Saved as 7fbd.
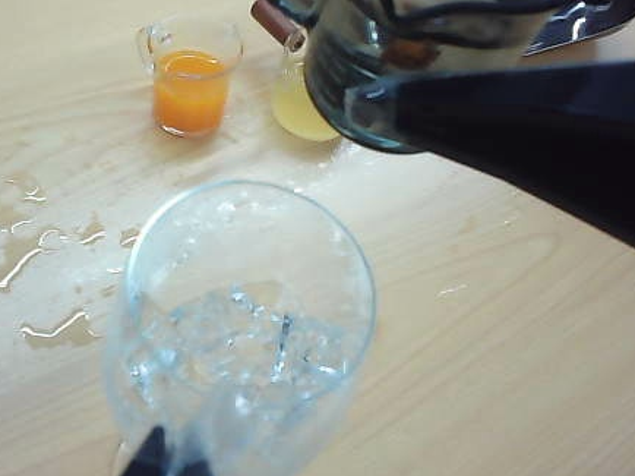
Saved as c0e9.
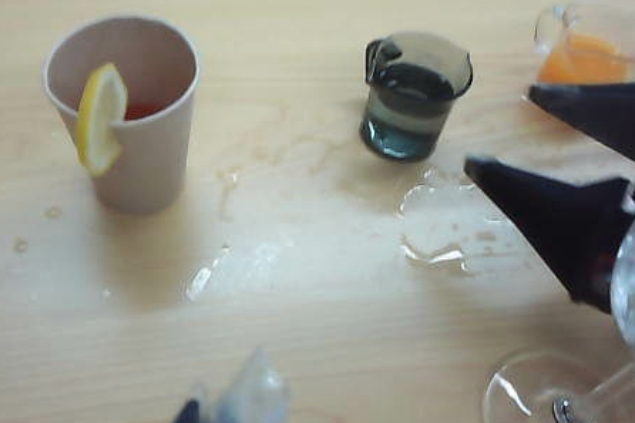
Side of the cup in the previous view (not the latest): left.
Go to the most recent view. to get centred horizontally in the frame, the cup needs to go left.
